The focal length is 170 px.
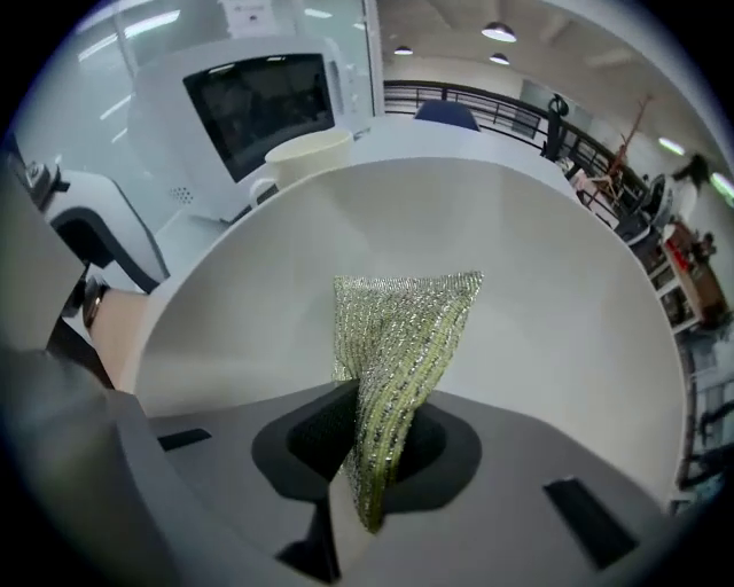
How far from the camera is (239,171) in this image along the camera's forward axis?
17.5 centimetres

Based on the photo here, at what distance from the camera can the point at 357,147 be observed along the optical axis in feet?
1.172

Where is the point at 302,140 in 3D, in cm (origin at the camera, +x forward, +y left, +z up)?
(14.1, 7.4, 16.2)

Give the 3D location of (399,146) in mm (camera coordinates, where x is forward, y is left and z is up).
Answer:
(350, -67, 364)

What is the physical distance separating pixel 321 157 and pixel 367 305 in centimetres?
12.1

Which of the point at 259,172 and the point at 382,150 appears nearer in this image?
the point at 259,172

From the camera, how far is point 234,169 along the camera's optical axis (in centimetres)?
16.8

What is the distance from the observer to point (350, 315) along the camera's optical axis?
11.5 cm

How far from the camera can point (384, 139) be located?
0.384m

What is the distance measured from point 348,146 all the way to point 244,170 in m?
0.175

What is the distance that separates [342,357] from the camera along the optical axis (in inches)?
4.47

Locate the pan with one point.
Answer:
[563,286]

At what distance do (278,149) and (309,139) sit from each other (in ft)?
0.112

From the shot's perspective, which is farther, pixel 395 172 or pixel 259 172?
pixel 259 172

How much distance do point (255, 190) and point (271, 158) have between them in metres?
0.032

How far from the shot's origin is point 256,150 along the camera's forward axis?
181mm

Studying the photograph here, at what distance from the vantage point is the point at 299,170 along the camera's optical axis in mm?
116
